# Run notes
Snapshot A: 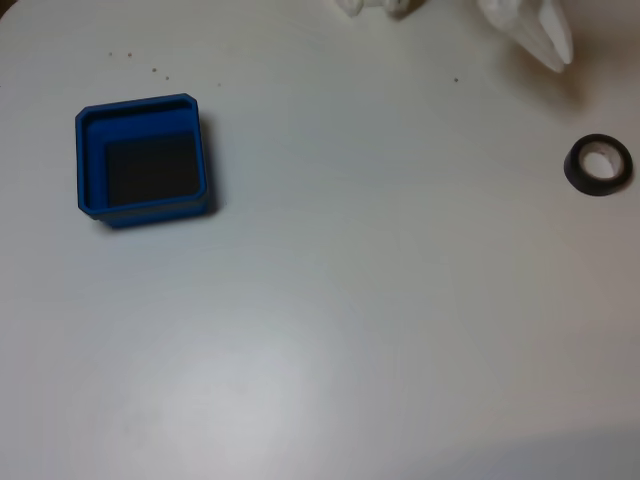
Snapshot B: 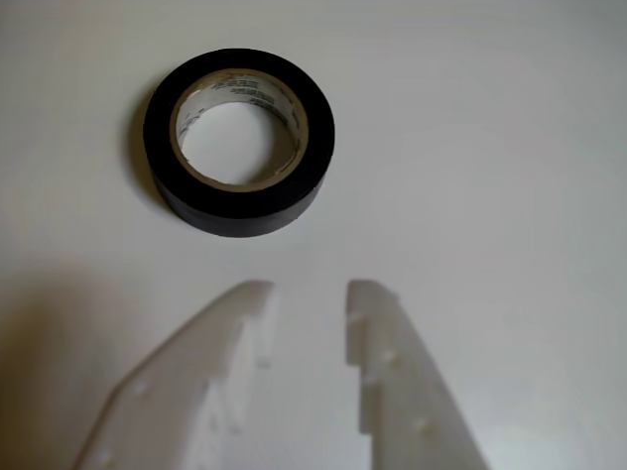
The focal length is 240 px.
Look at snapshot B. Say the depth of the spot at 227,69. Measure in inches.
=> Maybe 5.1 in.
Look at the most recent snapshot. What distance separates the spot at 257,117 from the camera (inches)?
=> Somewhere near 5.7 in.
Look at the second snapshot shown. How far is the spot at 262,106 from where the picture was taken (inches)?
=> 5.7 in.
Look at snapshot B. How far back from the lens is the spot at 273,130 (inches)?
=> It's roughly 5.7 in from the lens.
